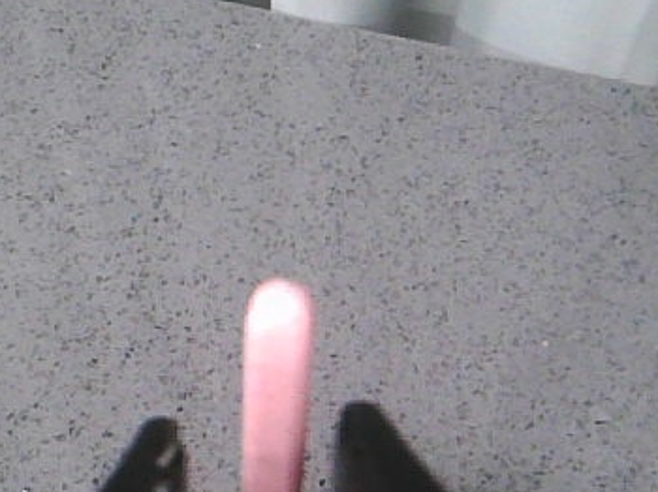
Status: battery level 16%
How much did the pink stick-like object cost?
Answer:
I can't tell from a photo.
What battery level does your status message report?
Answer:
The battery level is reported as 16%.
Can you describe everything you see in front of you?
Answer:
I see a grey speckled surface with a pink, round-ended stick-like object rising from the bottom edge of the view. Two blurry dark shapes, probably my gripper's fingers, are on either side of it. Along the top edge are the lower parts of some whitish objects.
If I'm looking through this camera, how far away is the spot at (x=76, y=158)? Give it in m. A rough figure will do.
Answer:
About 0.38 meters
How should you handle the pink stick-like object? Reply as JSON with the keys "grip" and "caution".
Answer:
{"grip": "close gently on both sides of it", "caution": "avoid squeezing hard, since it is slim and its material is unclear"}
